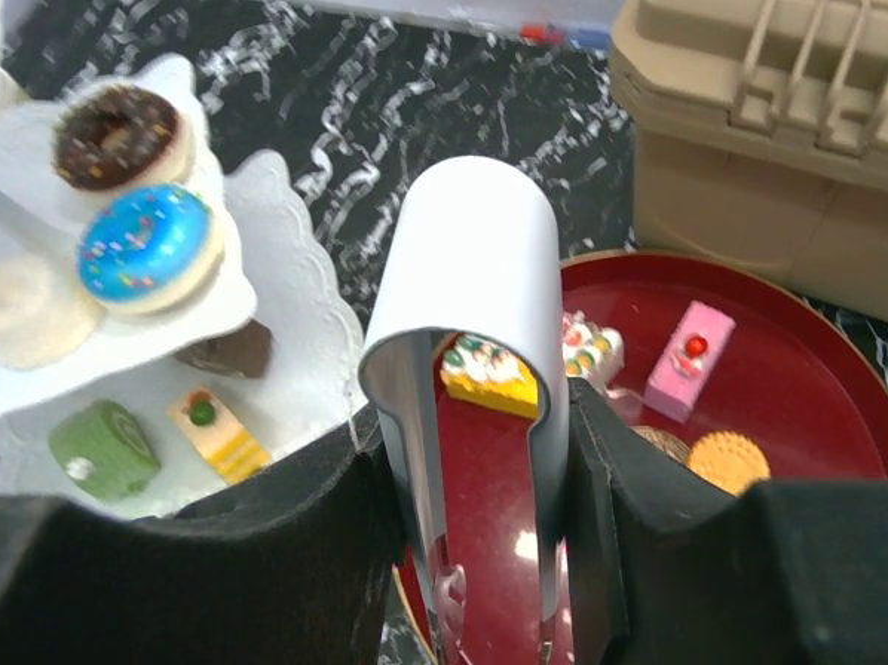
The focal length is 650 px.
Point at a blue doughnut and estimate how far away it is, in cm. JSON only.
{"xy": [144, 248], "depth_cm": 29.8}
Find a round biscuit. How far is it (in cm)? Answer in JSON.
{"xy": [728, 462], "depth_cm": 37.5}
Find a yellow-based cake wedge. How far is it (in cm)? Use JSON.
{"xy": [490, 371], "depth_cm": 38.5}
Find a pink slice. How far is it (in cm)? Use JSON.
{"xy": [686, 354], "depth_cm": 38.0}
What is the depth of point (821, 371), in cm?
40.8
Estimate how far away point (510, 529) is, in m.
0.379
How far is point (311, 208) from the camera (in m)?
0.508
